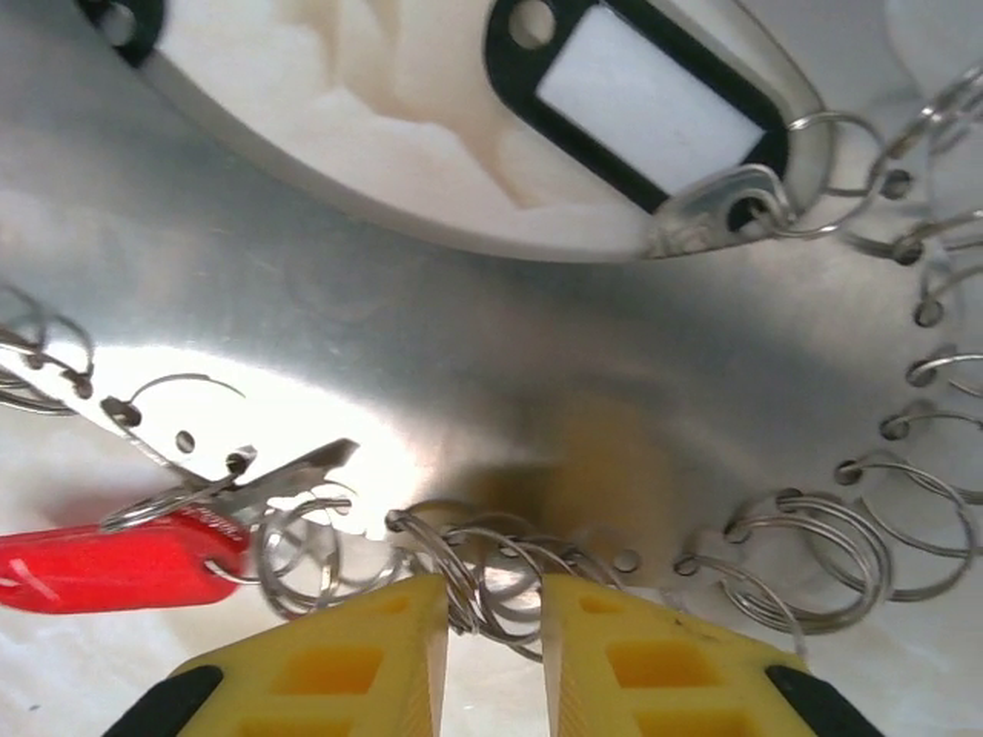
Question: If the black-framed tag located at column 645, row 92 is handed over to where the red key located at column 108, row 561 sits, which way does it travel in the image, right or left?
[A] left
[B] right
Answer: [A] left

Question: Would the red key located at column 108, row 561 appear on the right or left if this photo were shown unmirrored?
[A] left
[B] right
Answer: [A] left

